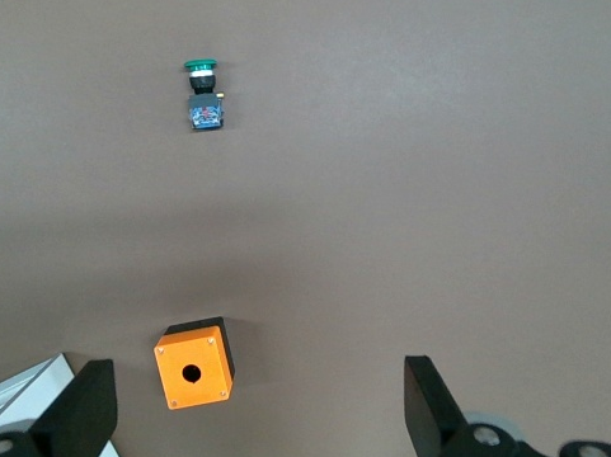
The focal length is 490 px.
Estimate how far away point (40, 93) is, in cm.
58.8
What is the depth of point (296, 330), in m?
0.620
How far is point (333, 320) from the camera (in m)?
0.619
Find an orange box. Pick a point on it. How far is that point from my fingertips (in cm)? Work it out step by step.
Where the fingertips would meet: at (260, 366), depth ≈ 16.4 cm
Orange box: at (192, 356), depth ≈ 55.8 cm
Ahead = object depth − fingertip depth = 55.8 − 16.4 = 39.4 cm
Right of the fingertips ≈ -10.3 cm
Down from the fingertips ≈ 13.2 cm
Distance = √(ahead² + right² + down²) = √(39.4² + (-10.3)² + 13.2²) = 42.8 cm
